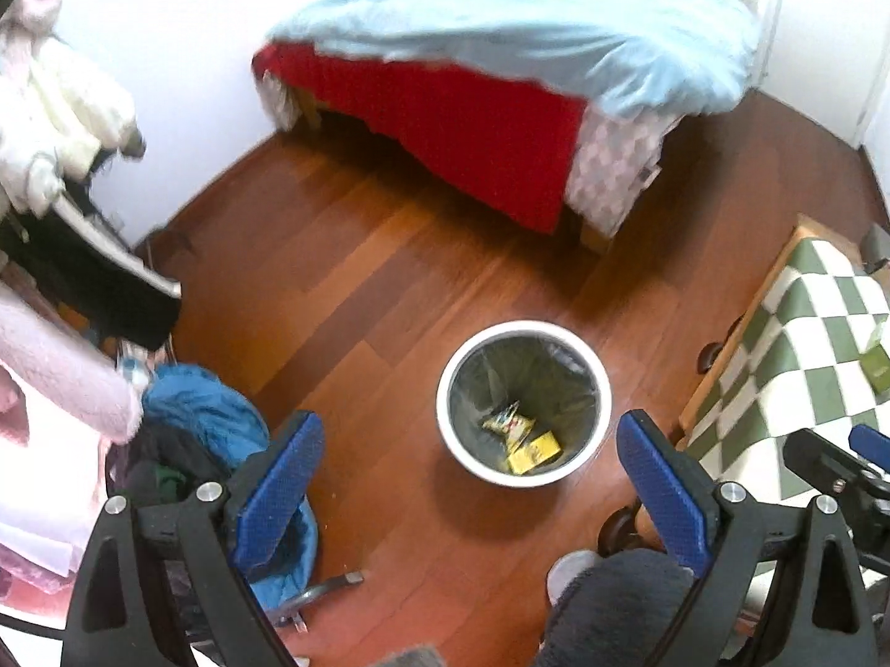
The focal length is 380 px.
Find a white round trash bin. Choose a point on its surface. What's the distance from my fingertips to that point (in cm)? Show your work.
Where the fingertips would meet: pixel (468, 403), depth ≈ 13.1 cm
White round trash bin: pixel (459, 442), depth ≈ 53.2 cm
Forward = object depth - fingertip depth = 53.2 - 13.1 = 40.1 cm
Right of the fingertips ≈ -1.3 cm
Down from the fingertips ≈ 16.7 cm
Total distance = sqrt(forward^2 + right^2 + down^2) = sqrt(40.1^2 + (-1.3)^2 + 16.7^2) = 43.5 cm
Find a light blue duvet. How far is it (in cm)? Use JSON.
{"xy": [527, 26], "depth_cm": 57.2}
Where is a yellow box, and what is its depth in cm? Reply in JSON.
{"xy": [534, 450], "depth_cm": 70.7}
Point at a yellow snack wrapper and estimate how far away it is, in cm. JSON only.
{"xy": [506, 421], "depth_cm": 73.9}
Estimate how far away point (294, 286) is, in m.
1.039
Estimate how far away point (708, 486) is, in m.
0.073
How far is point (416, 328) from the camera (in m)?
0.929
